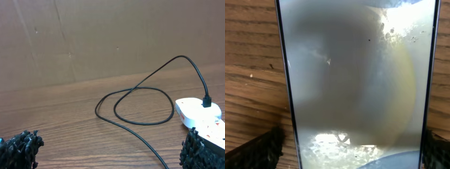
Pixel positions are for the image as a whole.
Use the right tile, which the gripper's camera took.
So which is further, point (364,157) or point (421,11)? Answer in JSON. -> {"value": "point (364,157)"}
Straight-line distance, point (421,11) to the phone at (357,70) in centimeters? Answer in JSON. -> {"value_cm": 4.5}
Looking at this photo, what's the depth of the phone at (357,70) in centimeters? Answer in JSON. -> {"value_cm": 8.3}
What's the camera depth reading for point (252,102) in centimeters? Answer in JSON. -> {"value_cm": 9.7}
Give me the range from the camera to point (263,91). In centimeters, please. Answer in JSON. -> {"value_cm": 9.4}
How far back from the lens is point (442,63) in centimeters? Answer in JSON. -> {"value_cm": 8.0}
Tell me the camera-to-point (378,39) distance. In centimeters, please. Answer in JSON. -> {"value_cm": 7.8}
